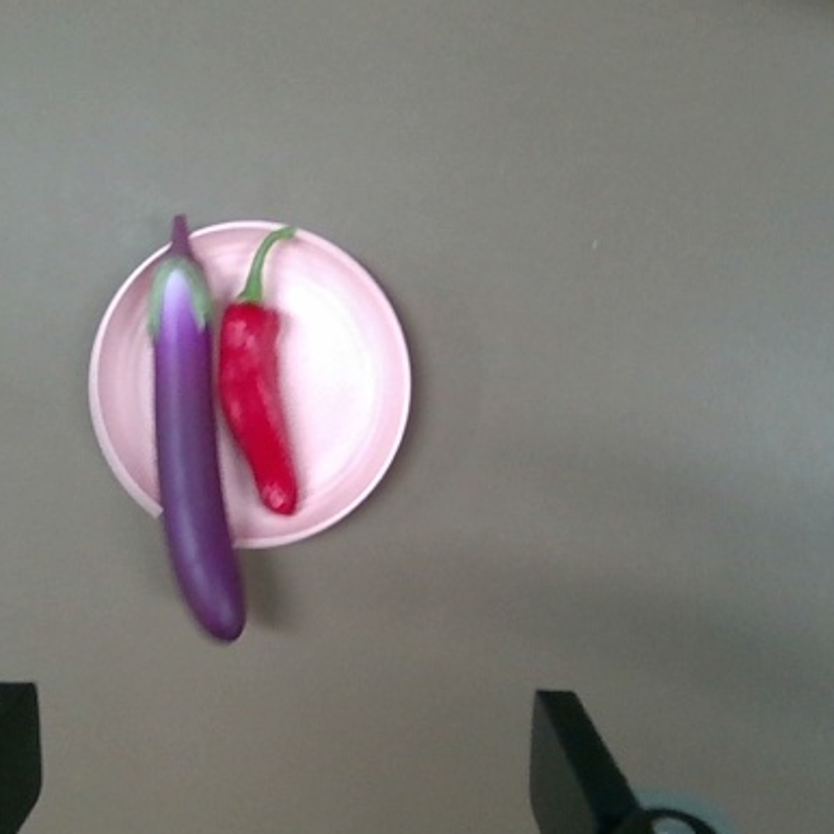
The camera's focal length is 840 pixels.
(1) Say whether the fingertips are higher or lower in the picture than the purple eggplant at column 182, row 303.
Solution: lower
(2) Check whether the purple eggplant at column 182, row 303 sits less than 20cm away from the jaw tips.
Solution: no
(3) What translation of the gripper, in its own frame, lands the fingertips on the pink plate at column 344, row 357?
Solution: right: 1.3cm, up: 7.0cm, forward: 36.8cm
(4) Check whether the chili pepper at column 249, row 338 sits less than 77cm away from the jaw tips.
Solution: yes
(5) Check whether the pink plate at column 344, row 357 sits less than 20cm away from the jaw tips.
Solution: no
